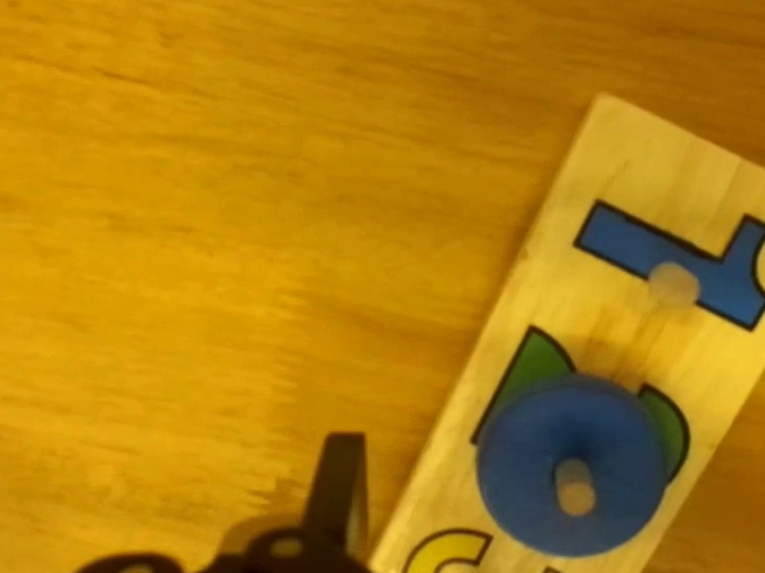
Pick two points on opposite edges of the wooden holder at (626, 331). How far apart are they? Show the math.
Actual size ≈ 5.7 cm
Opposite edges: (483, 326), (717, 445)
Size in pixels = √((717 - 483)² + (445 - 326)²) = 263 px
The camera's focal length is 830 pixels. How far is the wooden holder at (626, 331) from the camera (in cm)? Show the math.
Distance = focal length × actual size / size in pixels = 830 × 5.7 / 263 = 18.0 cm
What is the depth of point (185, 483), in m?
0.20
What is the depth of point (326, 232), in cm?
17.6
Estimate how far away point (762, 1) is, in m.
0.16
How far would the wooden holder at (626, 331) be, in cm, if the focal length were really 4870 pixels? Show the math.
Distance = focal length × actual size / size in pixels = 4870 × 5.7 / 263 = 105.5 cm
